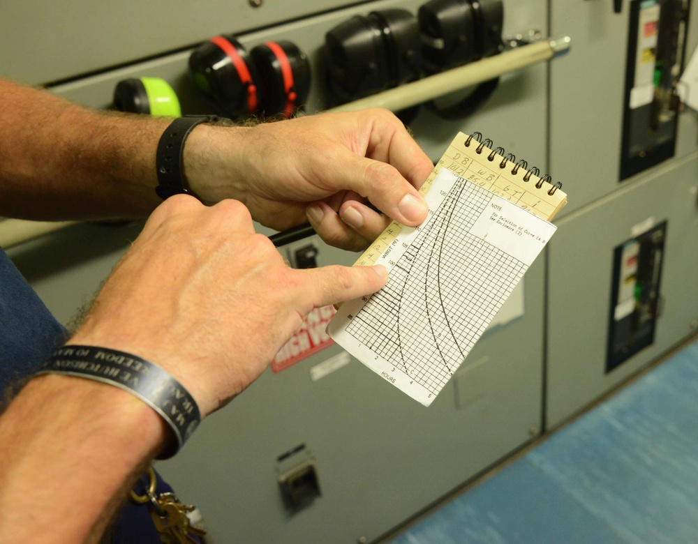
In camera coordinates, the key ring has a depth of 16.8 in.
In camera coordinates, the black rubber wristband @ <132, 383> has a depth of 12.5 in.
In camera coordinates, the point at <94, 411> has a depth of 12.4 in.
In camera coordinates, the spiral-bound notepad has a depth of 16.3 in.
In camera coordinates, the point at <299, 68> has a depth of 20.3 in.
